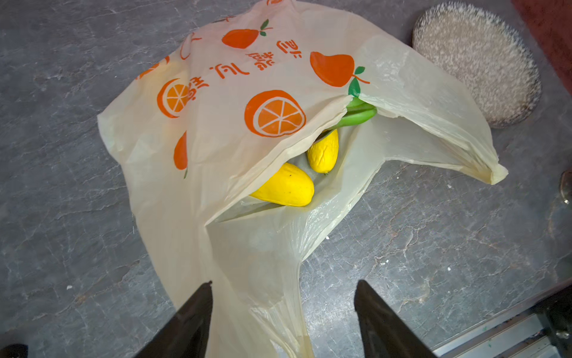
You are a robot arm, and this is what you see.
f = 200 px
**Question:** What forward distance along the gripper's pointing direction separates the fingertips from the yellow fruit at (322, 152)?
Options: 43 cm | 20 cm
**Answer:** 20 cm

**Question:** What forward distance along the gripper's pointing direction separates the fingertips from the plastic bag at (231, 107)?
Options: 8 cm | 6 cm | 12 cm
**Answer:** 12 cm

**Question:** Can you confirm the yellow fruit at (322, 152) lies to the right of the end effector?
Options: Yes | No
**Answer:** Yes

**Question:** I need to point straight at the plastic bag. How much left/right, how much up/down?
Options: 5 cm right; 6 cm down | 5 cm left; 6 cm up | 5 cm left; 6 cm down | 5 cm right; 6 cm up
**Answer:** 5 cm left; 6 cm up

